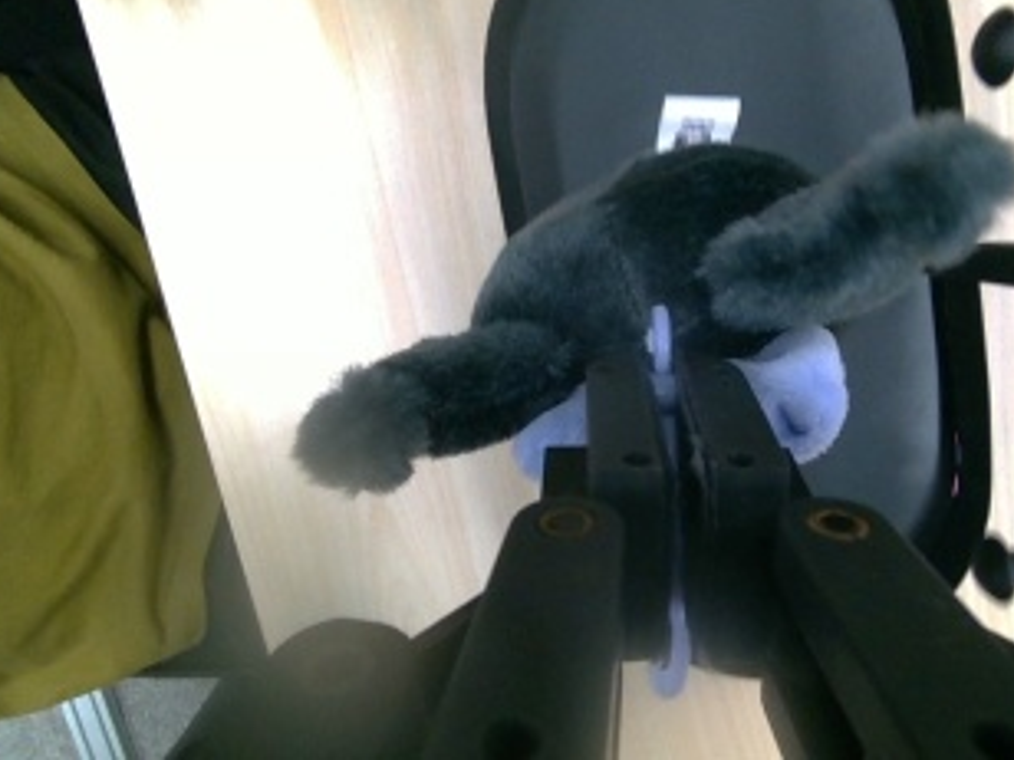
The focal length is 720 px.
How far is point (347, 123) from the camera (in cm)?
28.2
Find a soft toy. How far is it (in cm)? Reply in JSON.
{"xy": [739, 281], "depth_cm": 9.8}
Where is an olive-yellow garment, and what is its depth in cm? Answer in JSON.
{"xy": [54, 475], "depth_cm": 35.9}
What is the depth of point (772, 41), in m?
0.256
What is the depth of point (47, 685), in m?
0.410
